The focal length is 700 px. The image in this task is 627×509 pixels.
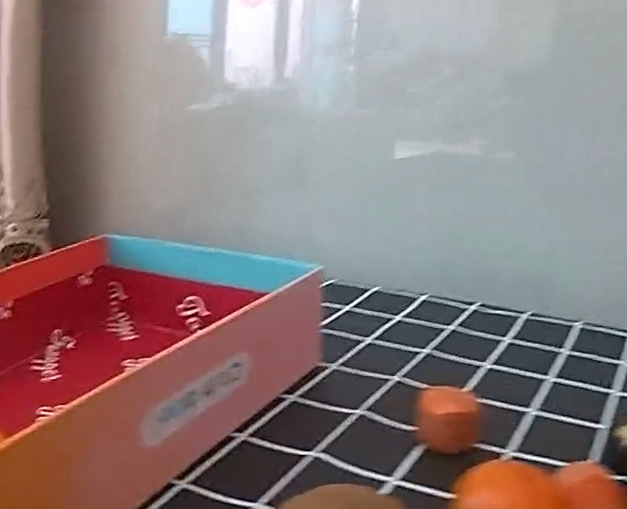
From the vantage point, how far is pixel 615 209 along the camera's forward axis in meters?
0.49

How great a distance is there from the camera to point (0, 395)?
36.1 centimetres

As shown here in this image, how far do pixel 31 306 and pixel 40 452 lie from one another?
0.22m

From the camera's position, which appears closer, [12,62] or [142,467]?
[142,467]

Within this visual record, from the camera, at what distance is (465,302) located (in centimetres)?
51.2

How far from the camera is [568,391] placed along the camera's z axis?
1.217 feet

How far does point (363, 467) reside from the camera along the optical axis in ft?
0.97

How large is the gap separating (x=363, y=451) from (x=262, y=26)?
0.42m

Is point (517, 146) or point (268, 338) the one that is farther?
point (517, 146)

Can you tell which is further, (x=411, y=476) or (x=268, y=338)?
(x=268, y=338)

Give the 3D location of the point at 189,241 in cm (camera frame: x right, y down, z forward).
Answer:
(-12.2, -1.5, 69.0)

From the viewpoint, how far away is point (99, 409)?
24.0cm

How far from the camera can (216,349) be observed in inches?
12.02

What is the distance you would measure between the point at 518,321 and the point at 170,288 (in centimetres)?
23.7

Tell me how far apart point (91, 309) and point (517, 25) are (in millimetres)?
364

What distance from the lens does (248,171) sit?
64.2cm

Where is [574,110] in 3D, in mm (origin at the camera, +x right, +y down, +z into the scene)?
(187, -112, 494)

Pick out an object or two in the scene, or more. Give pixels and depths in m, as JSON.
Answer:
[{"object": "glossy multicoloured cardboard box", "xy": [85, 404], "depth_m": 0.234}]
